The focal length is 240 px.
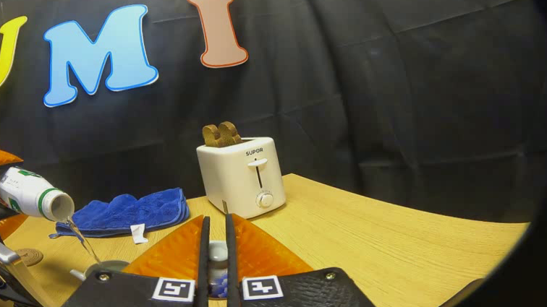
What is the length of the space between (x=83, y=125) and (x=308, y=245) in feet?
2.14

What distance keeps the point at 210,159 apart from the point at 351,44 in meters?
0.53

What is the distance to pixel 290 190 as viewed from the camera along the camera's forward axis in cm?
59.2

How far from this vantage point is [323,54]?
2.229 feet

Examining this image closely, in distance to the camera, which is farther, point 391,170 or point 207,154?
point 391,170

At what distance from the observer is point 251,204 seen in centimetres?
44.5

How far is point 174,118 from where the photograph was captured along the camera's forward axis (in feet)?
2.04

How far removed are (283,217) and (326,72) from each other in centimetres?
50.9

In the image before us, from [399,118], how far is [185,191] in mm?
640

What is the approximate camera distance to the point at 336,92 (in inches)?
26.83

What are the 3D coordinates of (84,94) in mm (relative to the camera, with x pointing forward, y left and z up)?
(479, 533, 174)

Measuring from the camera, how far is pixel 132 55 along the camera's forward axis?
1.758ft

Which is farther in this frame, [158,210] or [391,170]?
[391,170]

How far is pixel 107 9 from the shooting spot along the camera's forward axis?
1.554 ft

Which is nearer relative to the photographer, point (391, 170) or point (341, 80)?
point (391, 170)

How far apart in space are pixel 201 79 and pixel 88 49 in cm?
38.9

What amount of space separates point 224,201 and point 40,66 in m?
0.72

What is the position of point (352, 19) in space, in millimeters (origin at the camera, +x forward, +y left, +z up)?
(551, -265, 417)

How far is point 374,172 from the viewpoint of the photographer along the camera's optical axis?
62.5 cm

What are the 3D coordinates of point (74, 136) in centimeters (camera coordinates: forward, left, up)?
(47.9, 55.3, 3.0)

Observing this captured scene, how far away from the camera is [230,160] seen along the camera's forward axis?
1.397ft
